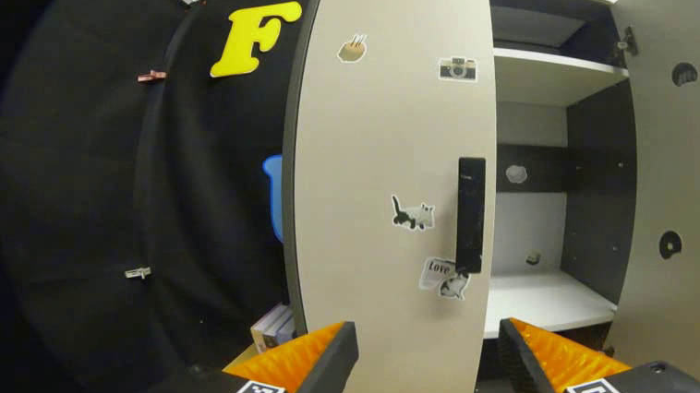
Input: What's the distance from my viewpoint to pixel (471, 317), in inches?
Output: That's 13.7 inches.
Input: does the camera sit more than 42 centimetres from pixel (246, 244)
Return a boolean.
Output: true
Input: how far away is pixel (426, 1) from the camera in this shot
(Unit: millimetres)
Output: Maybe 334 millimetres.
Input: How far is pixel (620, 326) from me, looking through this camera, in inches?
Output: Approximately 11.1 inches.
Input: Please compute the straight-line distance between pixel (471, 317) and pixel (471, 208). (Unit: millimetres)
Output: approx 184 millimetres
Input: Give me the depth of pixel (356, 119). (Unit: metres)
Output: I'd say 0.362 metres.
